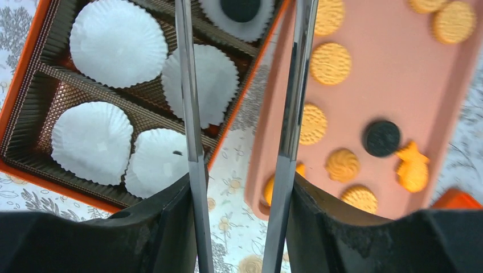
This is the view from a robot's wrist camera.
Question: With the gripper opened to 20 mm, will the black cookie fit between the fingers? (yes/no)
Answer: No.

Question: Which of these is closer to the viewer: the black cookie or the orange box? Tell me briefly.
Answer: The nearer one is the orange box.

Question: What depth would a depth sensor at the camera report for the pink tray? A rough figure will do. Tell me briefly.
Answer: Its depth is about 301 mm.

